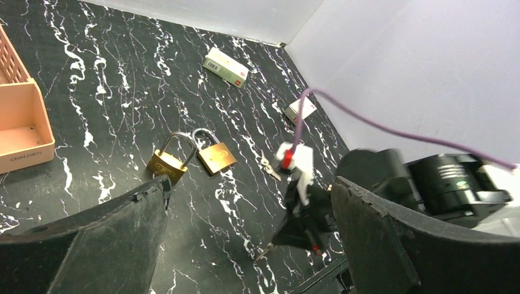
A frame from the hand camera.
the orange divided organizer seen at 26,133 distance from fingertips = 383 mm
the brass padlock seen at 217,158 left or right of hand = left
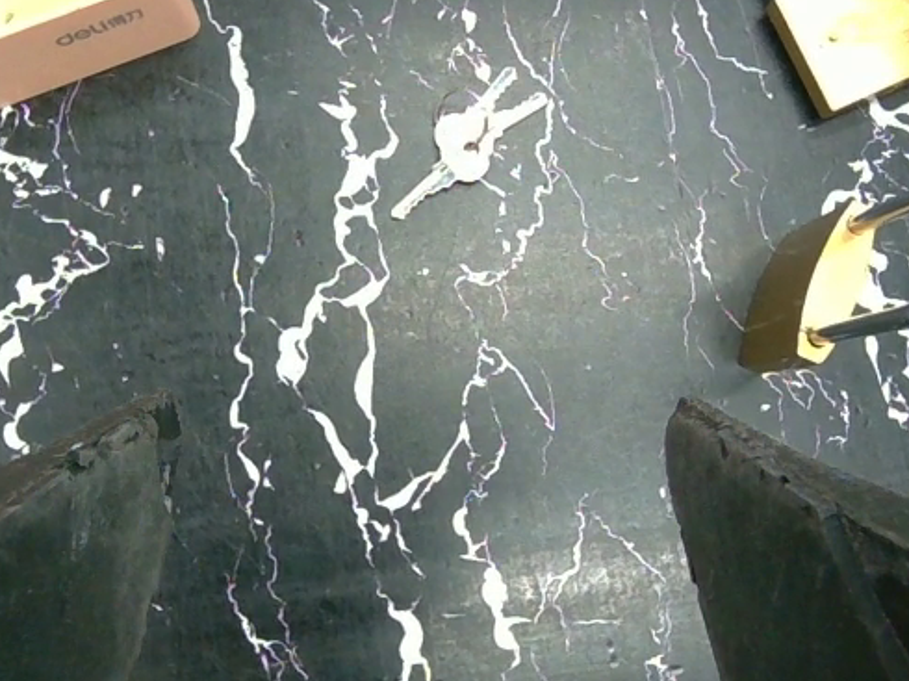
the brass padlock seen at 813,281 distance from fingertips = 170 mm
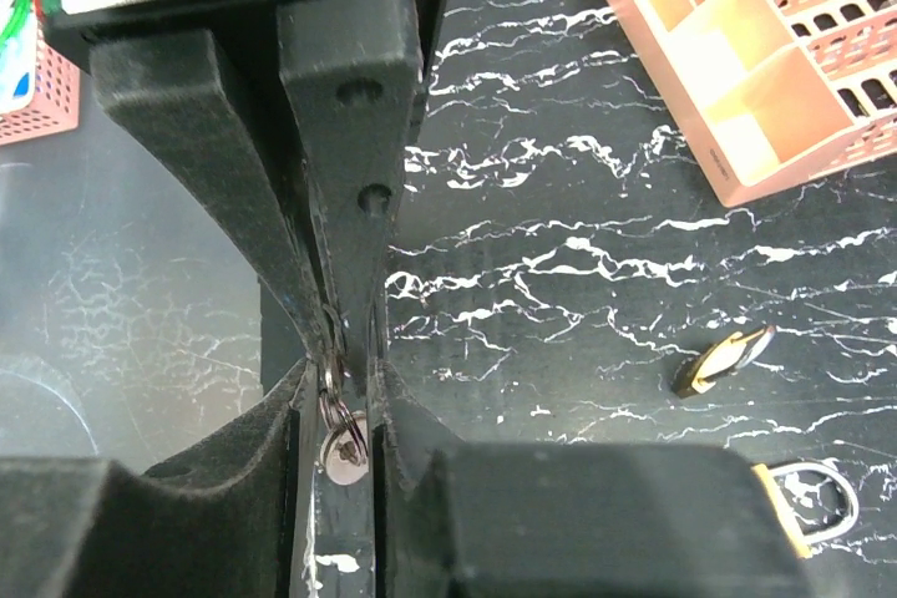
the padlock seen at 802,541 distance from fingertips = 123 mm
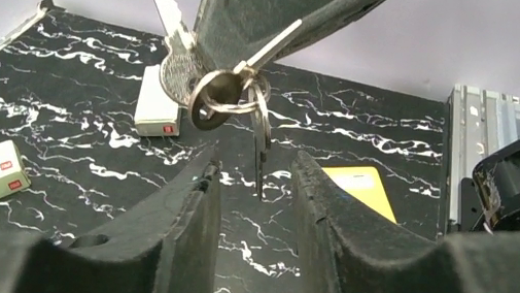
the key seen at 181,70 distance from fingertips = 44 mm
